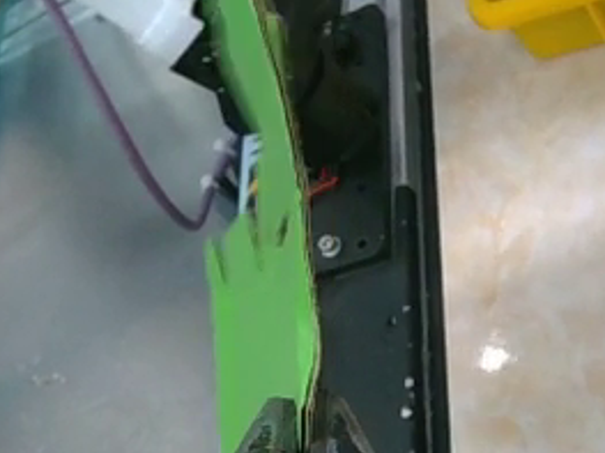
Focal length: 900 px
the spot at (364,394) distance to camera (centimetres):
48.9
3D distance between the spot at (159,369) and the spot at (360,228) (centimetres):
16.5
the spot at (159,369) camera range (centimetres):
59.0
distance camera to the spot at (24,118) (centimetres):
84.4
